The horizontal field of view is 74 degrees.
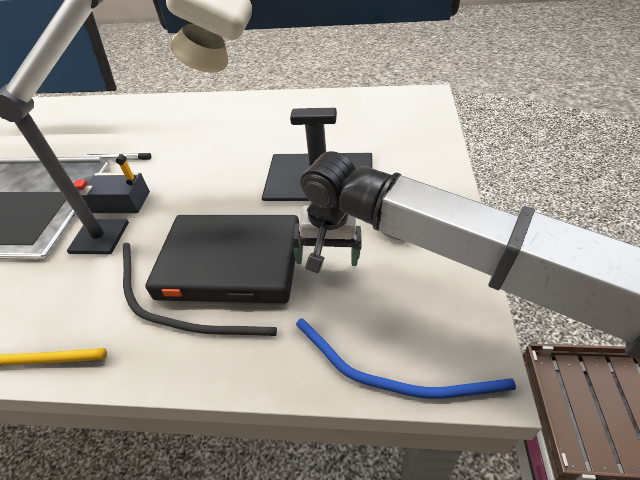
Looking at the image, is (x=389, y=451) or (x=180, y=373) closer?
(x=180, y=373)

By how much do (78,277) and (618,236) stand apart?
2.017 meters

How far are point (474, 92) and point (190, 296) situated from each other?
254.0cm

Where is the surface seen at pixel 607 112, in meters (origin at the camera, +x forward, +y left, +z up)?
(2.472, -1.675, 0.743)

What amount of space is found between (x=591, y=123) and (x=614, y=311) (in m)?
2.369

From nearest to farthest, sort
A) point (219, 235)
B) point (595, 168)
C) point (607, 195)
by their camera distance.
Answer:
1. point (219, 235)
2. point (607, 195)
3. point (595, 168)

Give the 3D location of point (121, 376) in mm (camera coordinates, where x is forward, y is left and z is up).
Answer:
(715, 335, -230)

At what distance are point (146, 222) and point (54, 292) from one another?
0.234 m

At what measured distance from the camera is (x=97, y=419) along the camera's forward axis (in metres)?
0.766

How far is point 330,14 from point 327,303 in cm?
51.9

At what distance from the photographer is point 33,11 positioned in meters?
1.078

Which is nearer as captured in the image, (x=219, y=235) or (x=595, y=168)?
(x=219, y=235)

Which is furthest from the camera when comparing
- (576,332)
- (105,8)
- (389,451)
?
(105,8)

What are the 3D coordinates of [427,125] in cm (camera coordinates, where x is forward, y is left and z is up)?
(116.9, -29.6, 31.6)

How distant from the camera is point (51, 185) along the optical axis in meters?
1.079

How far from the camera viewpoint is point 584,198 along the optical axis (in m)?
1.995

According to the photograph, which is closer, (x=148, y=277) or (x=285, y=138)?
(x=148, y=277)

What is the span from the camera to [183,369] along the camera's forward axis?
71.6 centimetres

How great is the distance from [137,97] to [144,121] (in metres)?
0.174

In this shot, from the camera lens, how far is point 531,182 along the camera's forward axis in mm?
2100

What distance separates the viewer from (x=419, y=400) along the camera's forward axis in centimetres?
65.0

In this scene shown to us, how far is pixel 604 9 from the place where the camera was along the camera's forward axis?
3.507 m

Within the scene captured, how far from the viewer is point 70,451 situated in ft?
4.496
